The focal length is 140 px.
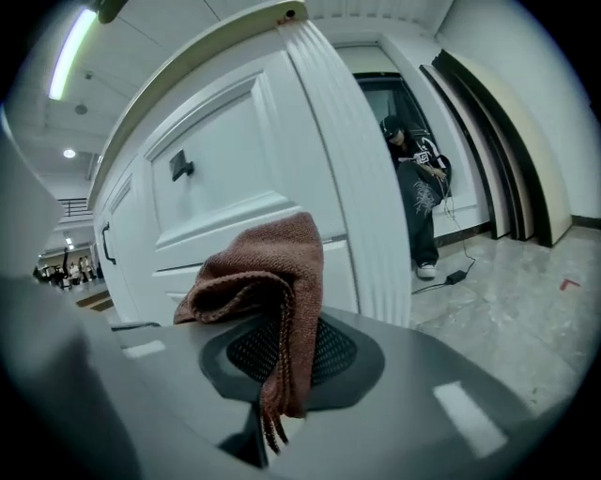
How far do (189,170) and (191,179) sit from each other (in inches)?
0.48

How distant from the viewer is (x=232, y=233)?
0.431 feet

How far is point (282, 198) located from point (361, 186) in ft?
0.217

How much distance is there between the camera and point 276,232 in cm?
8.8

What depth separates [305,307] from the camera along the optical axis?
0.079m

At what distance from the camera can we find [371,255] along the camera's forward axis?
0.363 ft

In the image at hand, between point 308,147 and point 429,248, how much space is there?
2.761 feet

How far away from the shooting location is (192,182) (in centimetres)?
13.9

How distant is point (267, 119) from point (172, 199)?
158 millimetres

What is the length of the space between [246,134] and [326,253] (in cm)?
13.9

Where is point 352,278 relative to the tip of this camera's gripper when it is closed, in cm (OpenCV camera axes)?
(5.2, -1.6, 0.9)

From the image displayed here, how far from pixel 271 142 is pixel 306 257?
10.7 centimetres

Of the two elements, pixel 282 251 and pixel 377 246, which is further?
pixel 377 246

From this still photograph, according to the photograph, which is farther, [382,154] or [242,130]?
[242,130]

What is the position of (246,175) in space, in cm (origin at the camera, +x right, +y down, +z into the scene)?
(-5.2, -5.8, 12.6)

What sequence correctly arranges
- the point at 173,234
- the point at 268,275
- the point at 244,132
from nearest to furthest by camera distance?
1. the point at 268,275
2. the point at 244,132
3. the point at 173,234

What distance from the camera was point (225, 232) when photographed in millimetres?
133

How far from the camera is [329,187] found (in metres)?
0.110

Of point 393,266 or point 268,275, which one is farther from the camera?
point 393,266

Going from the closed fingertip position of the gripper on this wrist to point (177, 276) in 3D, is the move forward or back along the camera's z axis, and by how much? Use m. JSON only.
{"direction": "forward", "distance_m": 0.047}

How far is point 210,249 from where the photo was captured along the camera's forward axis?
0.456ft

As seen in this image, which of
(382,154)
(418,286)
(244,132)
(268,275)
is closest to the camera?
(268,275)

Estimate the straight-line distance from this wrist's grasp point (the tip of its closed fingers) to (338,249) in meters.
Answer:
0.057

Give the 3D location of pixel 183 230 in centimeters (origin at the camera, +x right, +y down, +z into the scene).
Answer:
(-14.5, -0.7, 14.7)

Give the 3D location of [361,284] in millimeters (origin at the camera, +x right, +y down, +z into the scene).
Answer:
(53, 43, 115)

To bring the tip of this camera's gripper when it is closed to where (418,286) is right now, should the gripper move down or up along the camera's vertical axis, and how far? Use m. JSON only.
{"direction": "down", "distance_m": 0.201}

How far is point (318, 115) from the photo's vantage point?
10.1 cm
